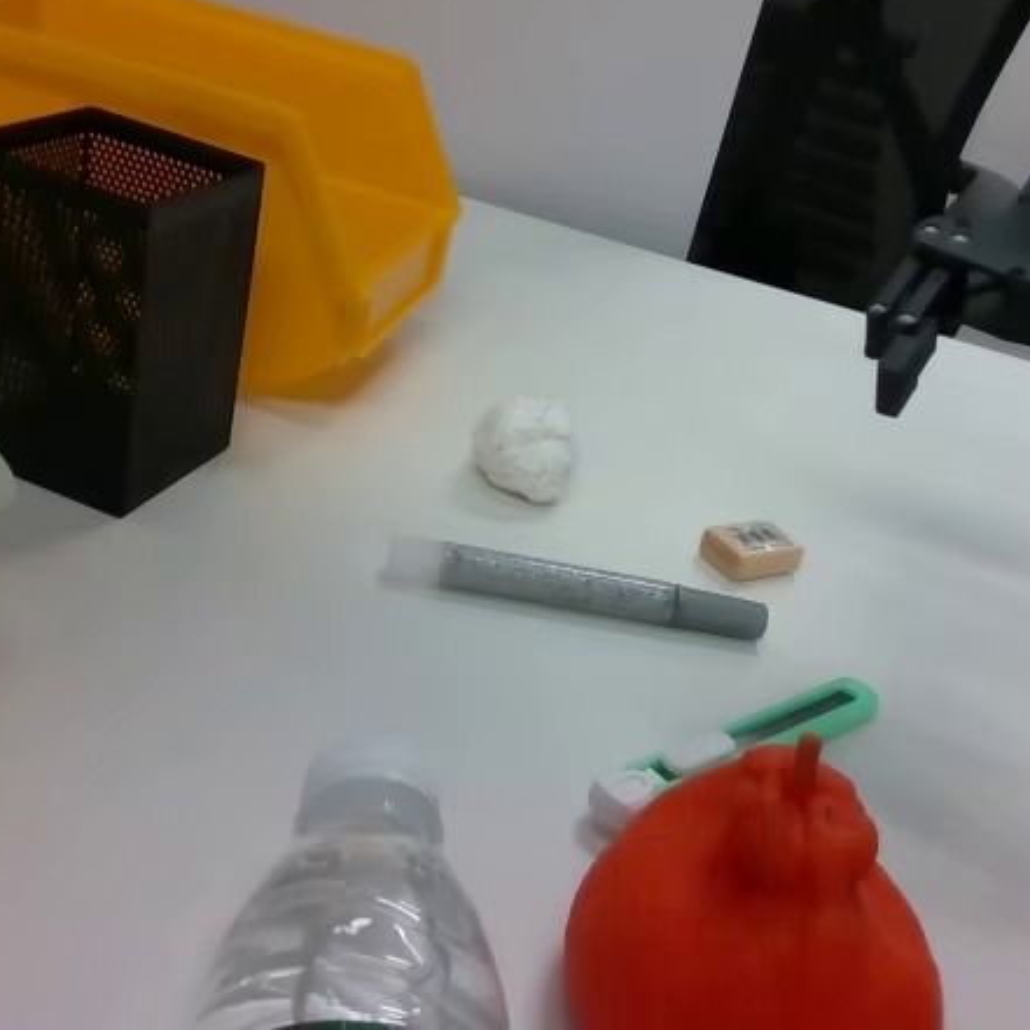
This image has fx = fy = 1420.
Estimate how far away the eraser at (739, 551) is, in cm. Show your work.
True size: about 3.5 cm
Edge pixels: (704, 555), (800, 546)
Size in the image = sqrt((800 - 704)^2 + (555 - 546)^2) = 96 px
Distance = focal length * true size / size in the image = 1420 * 3.5 / 96 = 51.8 cm
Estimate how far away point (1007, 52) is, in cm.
158.6
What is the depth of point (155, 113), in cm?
51.8
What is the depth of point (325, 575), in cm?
46.5
